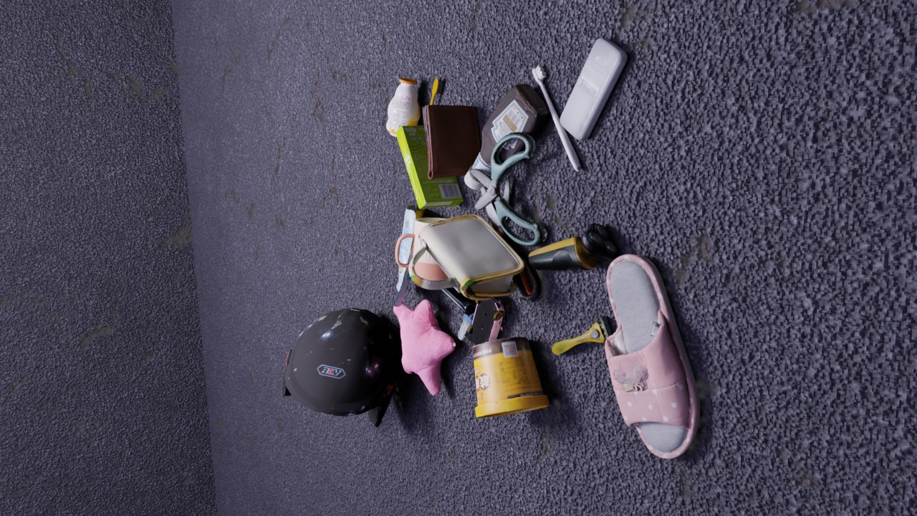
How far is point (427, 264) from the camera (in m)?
1.17
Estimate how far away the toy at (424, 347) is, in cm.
128.8
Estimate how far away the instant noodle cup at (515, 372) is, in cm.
106.6
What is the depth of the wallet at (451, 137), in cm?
111.8
